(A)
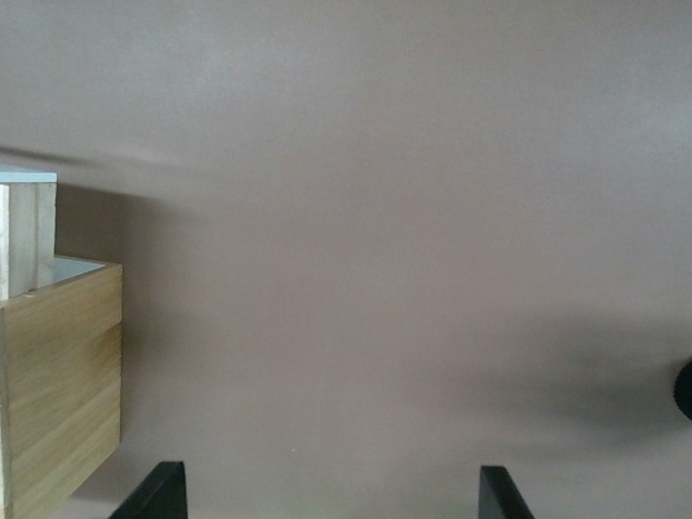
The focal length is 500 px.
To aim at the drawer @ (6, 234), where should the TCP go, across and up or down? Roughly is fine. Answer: left: 12 in and up: 3 in
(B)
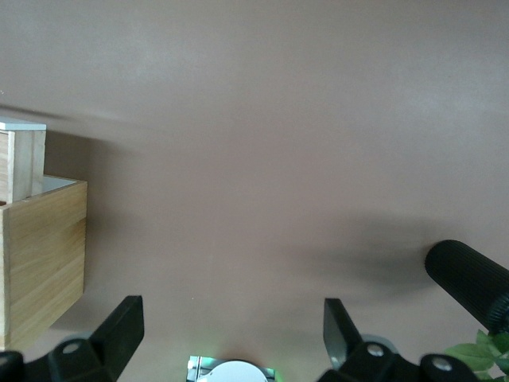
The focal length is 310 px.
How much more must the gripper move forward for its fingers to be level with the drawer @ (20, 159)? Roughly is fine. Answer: around 11 in
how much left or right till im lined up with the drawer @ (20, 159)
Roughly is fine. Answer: left: 13 in
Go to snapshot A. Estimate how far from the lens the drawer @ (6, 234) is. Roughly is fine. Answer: around 17 in
